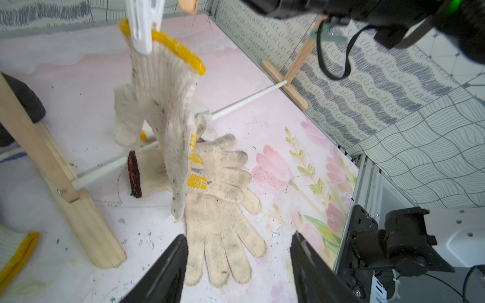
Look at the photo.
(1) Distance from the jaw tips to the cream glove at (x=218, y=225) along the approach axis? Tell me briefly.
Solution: 142 mm from the fingertips.
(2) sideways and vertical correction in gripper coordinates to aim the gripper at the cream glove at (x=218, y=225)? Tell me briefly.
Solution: Go 36 mm left and 156 mm down.
